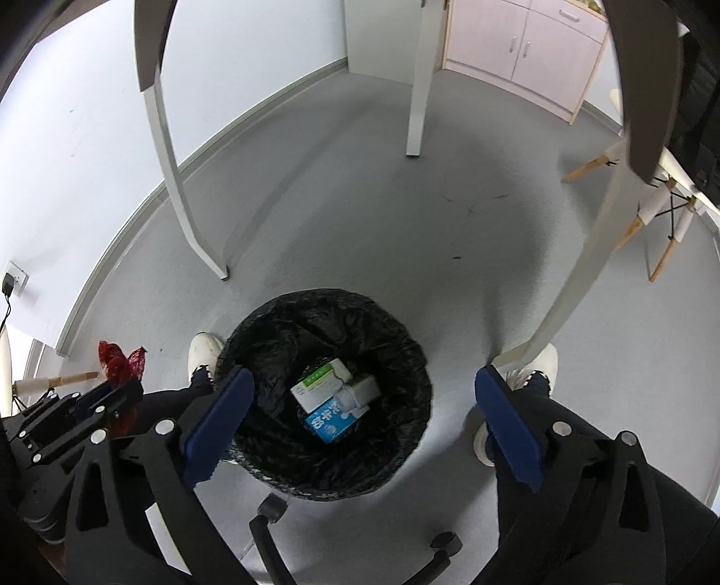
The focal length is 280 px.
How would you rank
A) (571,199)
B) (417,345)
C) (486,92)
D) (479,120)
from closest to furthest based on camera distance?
(417,345)
(571,199)
(479,120)
(486,92)

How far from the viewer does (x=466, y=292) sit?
2.007 ft

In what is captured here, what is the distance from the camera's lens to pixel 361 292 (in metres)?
0.618

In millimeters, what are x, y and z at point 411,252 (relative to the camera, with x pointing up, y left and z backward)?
(99, -107, -656)

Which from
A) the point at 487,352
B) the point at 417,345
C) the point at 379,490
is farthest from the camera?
the point at 487,352

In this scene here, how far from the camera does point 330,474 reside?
0.976ft

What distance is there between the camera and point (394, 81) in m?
1.057

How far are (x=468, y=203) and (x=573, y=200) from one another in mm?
454

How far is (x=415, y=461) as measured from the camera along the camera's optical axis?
0.473 m

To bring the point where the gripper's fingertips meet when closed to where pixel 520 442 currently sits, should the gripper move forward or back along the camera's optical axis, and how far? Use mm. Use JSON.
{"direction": "back", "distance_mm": 62}

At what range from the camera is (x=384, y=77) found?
1.071 m

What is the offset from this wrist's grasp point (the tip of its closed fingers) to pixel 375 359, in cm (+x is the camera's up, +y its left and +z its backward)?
(-7.4, -1.4, -32.5)

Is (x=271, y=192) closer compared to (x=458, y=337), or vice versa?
(x=458, y=337)

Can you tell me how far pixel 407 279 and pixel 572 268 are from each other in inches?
19.51

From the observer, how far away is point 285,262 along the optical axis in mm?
656

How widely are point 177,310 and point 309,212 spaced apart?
1.471ft

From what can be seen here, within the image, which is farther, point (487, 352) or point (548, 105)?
point (548, 105)

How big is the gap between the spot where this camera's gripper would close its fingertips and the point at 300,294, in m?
0.230

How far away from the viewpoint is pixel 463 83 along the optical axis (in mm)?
1071

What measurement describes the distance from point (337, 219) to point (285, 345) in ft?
1.312

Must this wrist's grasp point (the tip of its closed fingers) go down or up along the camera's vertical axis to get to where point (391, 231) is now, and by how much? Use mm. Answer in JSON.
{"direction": "up", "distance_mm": 191}

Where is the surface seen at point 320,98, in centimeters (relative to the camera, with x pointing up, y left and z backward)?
(85.7, 20.4, -98.9)

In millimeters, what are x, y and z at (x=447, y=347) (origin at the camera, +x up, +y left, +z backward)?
(-114, -173, -564)

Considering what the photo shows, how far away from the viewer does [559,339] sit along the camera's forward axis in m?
0.557

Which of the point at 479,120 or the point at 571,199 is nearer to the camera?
the point at 571,199

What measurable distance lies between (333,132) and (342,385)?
2.761 ft

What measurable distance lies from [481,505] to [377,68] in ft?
5.519
